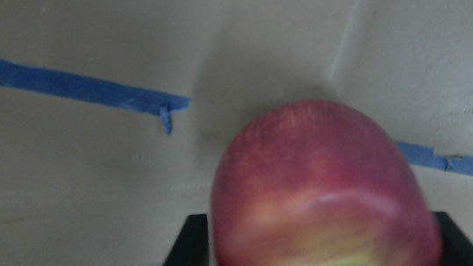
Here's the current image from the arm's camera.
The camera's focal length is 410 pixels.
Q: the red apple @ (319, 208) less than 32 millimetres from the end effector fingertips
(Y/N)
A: N
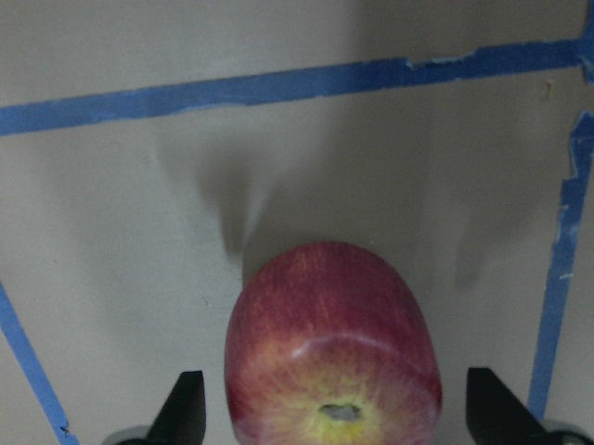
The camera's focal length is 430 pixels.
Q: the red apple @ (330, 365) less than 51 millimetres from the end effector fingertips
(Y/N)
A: Y
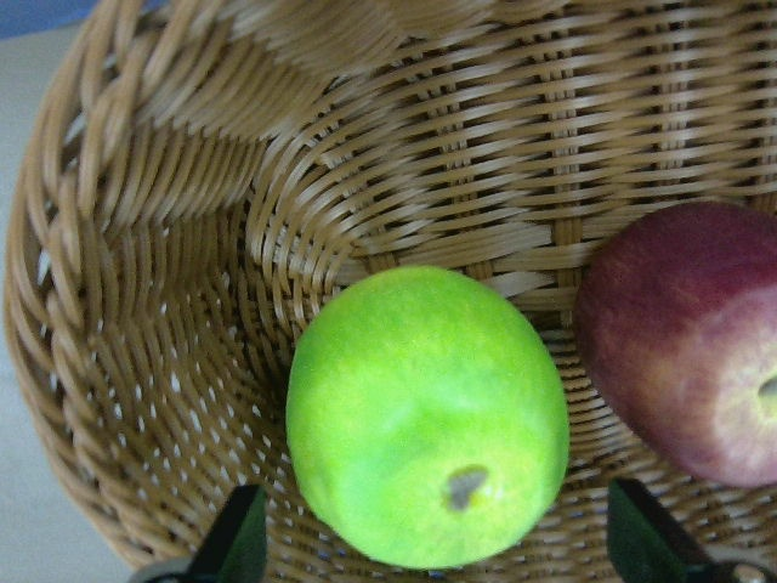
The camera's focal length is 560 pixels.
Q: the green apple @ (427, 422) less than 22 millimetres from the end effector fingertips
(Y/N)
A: N
